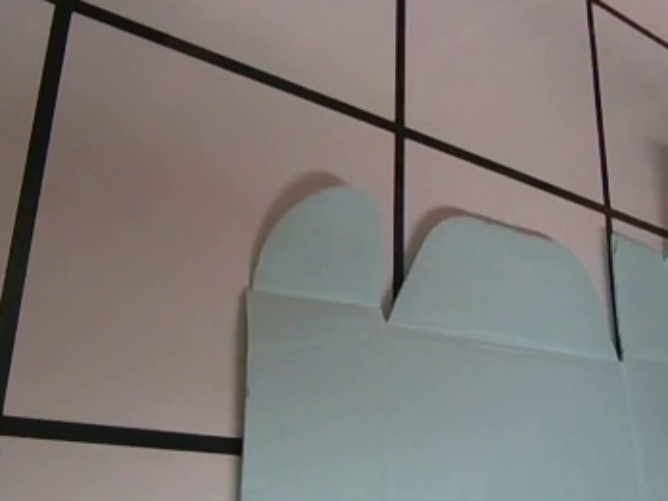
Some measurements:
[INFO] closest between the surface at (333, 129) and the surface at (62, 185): surface at (62, 185)
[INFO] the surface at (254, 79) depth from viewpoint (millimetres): 212
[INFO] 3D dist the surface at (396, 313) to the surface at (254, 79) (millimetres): 76
